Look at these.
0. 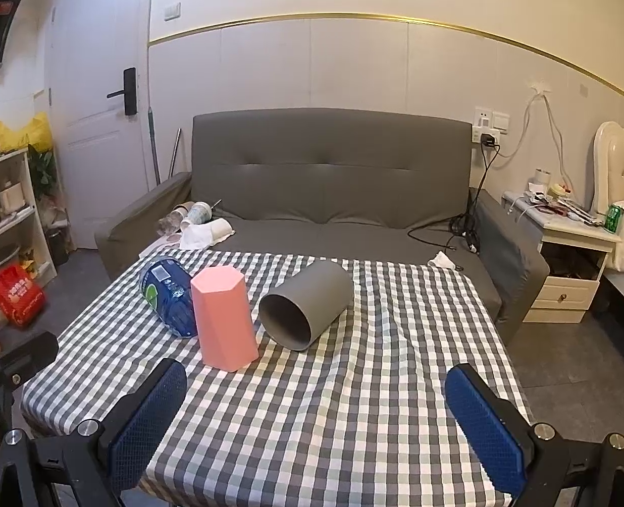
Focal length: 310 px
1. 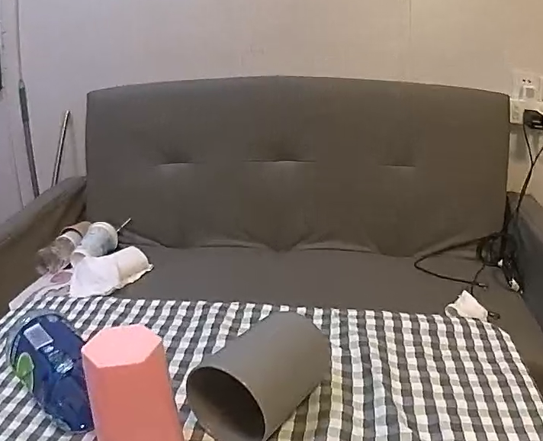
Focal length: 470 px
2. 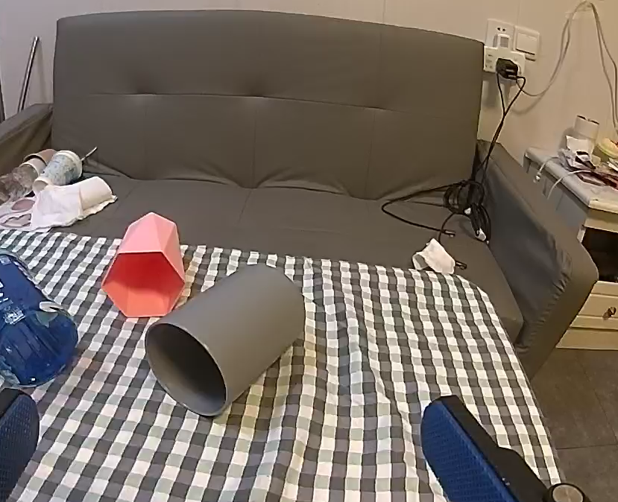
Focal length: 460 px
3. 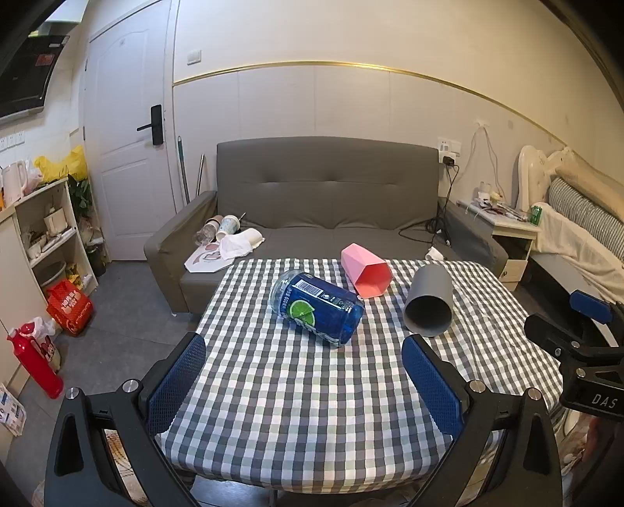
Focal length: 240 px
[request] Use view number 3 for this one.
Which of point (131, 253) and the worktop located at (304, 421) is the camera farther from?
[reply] point (131, 253)
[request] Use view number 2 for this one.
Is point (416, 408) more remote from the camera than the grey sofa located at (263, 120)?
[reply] no
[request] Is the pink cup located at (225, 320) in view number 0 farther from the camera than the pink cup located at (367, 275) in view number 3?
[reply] no
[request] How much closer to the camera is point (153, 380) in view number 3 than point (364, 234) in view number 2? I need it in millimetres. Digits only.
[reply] 922
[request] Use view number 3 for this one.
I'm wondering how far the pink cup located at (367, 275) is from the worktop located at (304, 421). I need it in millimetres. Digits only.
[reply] 255
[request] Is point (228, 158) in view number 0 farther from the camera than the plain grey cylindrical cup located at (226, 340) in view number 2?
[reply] yes
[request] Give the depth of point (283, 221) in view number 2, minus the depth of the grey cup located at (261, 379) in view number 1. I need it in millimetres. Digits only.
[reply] 713
